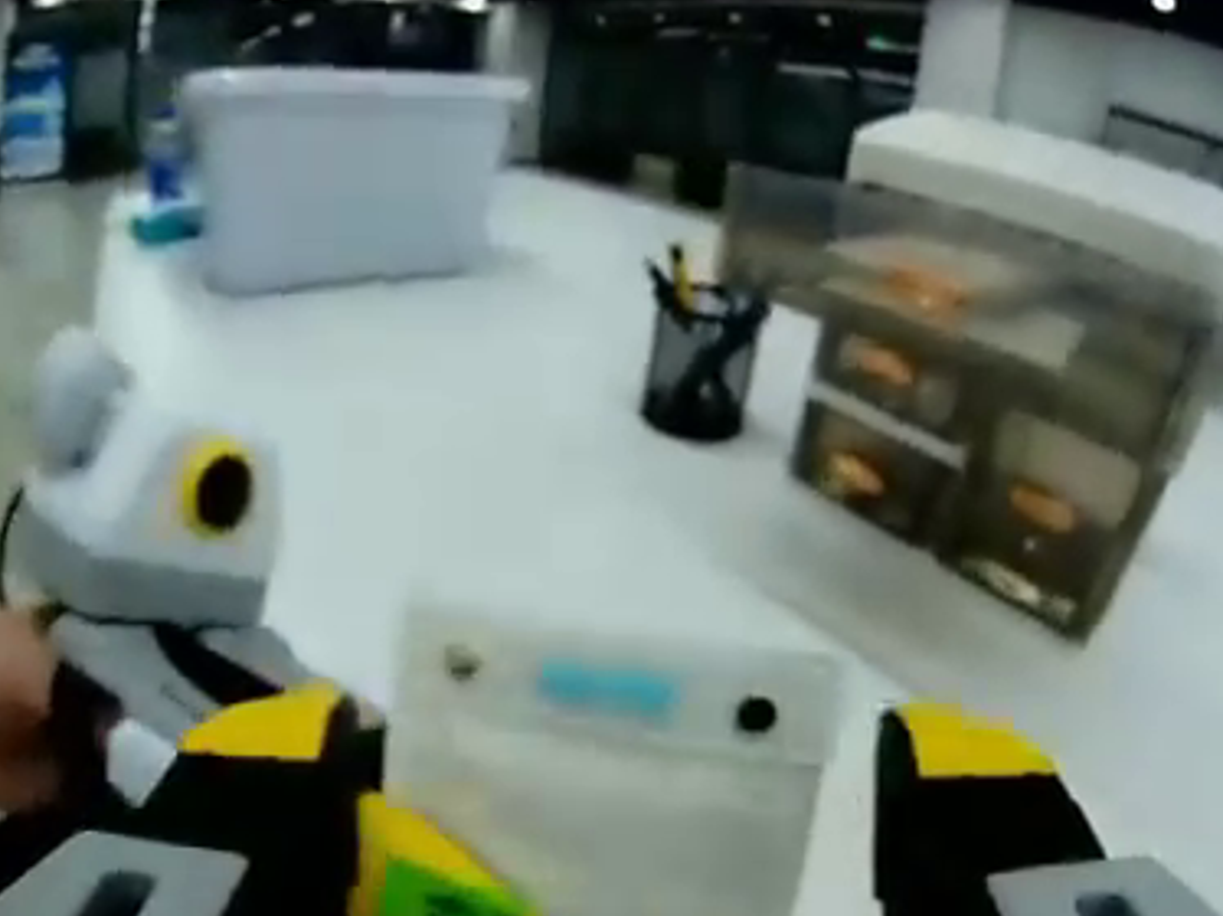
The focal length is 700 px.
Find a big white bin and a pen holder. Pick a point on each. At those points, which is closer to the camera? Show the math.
Big white bin: at (338, 175), depth ≈ 67.1 cm
Pen holder: at (701, 354), depth ≈ 47.8 cm
Compare the depths: 47.8 < 67.1
Closer: pen holder
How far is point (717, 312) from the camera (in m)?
0.472
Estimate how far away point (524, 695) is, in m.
0.124
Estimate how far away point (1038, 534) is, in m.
0.314
